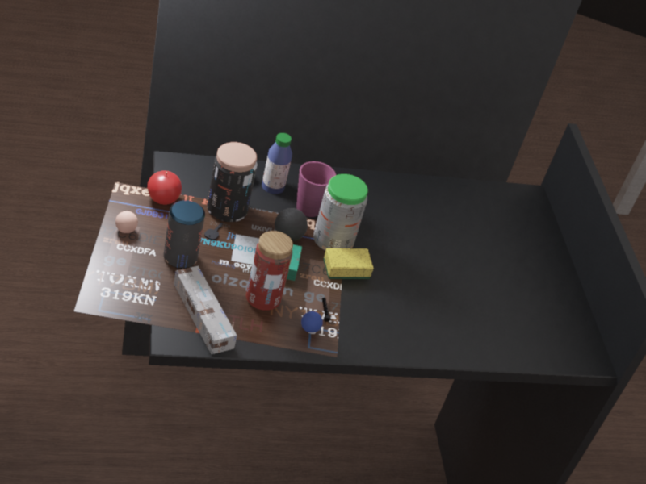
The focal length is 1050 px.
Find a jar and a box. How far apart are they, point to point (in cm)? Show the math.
Jar: pixel (270, 270), depth ≈ 189.1 cm
Box: pixel (205, 310), depth ≈ 188.9 cm
Difference in the image plane ≈ 13.6 cm
Depth difference = 189.1 − 188.9 = 0.2 cm
Total distance = √(difference in the image plane² + depth difference²) = √(13.6² + 0.2²) = 13.6 cm
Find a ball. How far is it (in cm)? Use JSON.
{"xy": [126, 222], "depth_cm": 201.5}
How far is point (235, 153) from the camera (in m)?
2.052
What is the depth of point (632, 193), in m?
3.903
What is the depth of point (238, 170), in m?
2.032
